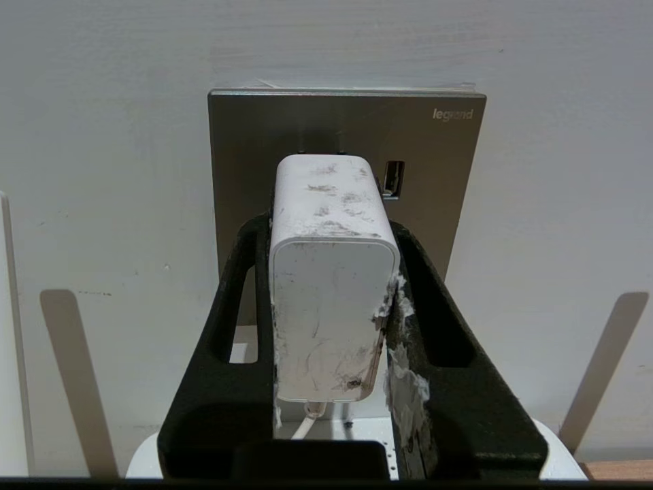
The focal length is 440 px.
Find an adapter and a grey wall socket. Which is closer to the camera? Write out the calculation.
Adapter: at (334, 305), depth ≈ 9.1 cm
Grey wall socket: at (441, 156), depth ≈ 13.5 cm
Depths: 9.1 < 13.5
Answer: adapter
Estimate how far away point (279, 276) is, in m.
0.087
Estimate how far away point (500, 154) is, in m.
0.146
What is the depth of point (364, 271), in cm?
8.7
